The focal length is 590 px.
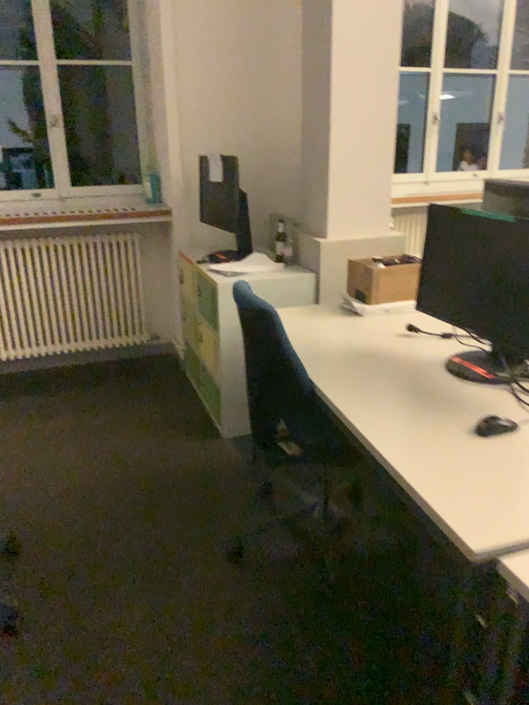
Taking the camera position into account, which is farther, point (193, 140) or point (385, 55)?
point (193, 140)

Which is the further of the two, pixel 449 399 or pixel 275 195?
pixel 275 195

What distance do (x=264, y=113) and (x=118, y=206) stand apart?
1.04 meters

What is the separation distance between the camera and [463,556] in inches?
42.5

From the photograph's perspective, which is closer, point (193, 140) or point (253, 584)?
point (253, 584)

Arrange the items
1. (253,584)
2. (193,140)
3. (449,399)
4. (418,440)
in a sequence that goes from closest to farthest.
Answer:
(418,440) < (449,399) < (253,584) < (193,140)

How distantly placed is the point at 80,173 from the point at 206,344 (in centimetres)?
218

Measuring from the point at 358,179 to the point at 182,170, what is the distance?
1251 mm

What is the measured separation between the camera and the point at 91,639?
1.78 m

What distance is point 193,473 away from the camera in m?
2.64

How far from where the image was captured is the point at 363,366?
1893 millimetres

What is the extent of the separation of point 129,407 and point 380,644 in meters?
1.99

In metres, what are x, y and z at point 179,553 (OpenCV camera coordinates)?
(-0.31, 0.76, 2.13)

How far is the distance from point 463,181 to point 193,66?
212cm

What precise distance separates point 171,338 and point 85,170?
4.94ft

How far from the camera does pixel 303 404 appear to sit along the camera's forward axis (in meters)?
1.81

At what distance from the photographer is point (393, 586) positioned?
196 cm

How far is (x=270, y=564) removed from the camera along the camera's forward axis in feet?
6.82

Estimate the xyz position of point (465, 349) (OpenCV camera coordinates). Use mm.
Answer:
(698, 17, 2020)

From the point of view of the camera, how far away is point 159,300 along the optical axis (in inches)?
158

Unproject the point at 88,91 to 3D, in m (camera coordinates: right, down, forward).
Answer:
(-1.29, -1.87, 4.31)

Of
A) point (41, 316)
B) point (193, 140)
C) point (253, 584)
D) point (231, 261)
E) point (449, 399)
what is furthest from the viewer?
point (41, 316)

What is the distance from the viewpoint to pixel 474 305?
179cm
